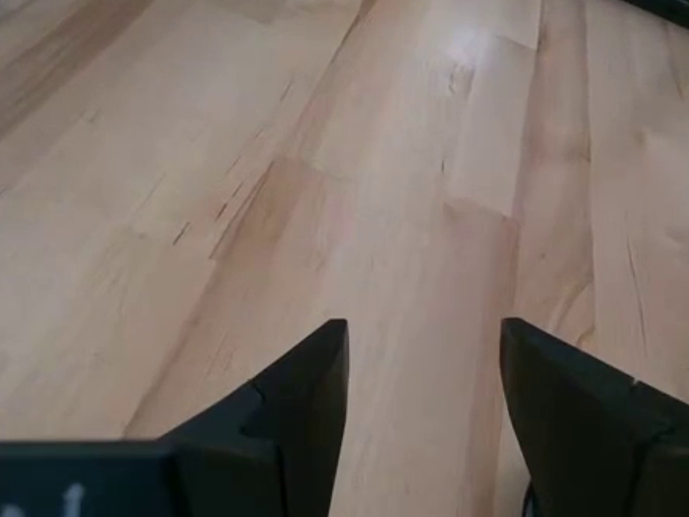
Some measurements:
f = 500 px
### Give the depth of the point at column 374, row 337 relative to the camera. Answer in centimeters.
22.1 cm

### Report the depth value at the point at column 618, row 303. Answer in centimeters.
26.3 cm

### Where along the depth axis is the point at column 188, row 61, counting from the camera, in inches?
11.5 in

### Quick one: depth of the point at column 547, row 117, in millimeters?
343 mm

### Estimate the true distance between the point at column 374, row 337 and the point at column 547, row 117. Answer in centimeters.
22.3 cm

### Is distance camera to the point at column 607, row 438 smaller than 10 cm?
Yes

